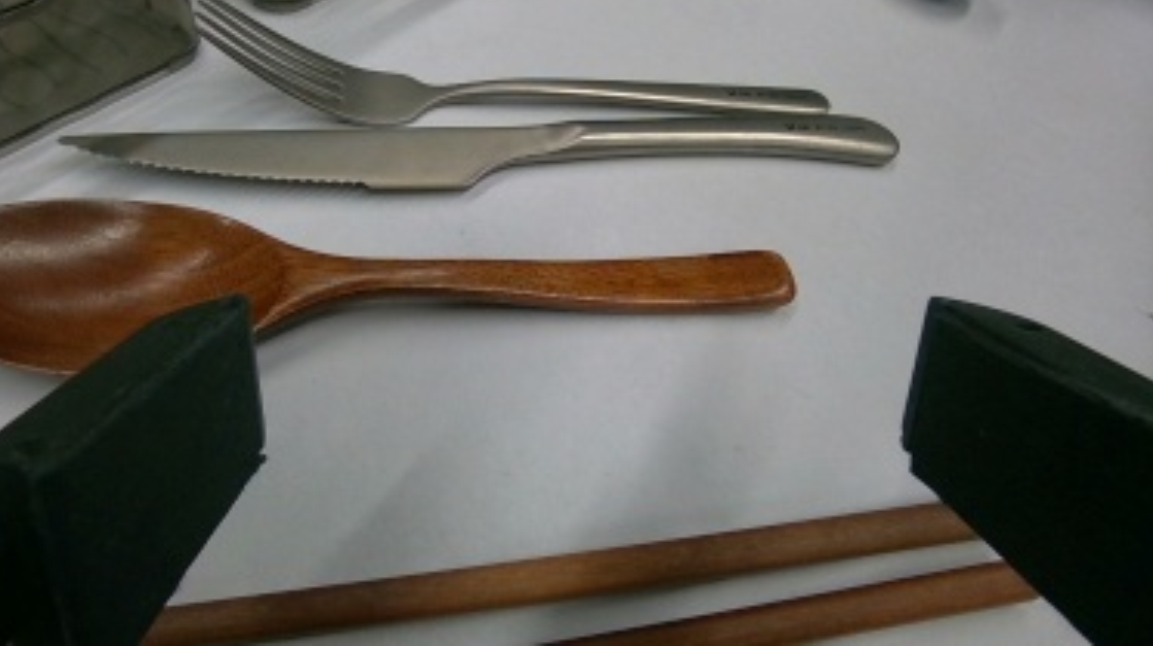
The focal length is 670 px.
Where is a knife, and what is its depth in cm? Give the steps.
Location: (394, 159)
Endpoints: (150, 165), (898, 144)
Size in pixels = √((898 − 150)² + (165 − 144)²) = 748 px
Real size ≈ 21.0 cm
Depth = focal length × real size / size in pixels = 670 × 21.0 / 748 = 18.8 cm
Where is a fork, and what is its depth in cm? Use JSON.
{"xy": [369, 97], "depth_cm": 18.8}
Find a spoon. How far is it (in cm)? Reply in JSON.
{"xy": [32, 279], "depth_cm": 12.2}
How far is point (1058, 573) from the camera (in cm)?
6.9
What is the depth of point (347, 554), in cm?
11.6
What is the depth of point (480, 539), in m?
0.121
